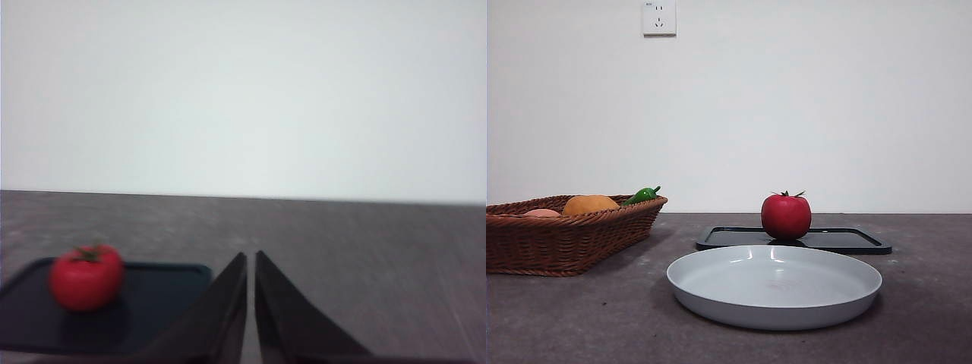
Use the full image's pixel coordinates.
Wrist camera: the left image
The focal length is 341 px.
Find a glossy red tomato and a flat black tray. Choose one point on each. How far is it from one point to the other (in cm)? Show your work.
Glossy red tomato: pixel (86, 277), depth ≈ 38.2 cm
Flat black tray: pixel (164, 304), depth ≈ 42.1 cm
Difference across the image ≈ 8.9 cm
Depth difference = 42.1 - 38.2 = 3.9 cm
Distance = sqrt(difference across the image^2 + depth difference^2) = sqrt(8.9^2 + 3.9^2) = 9.7 cm
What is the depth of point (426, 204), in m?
0.722
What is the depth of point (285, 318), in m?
0.078
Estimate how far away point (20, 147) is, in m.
0.758
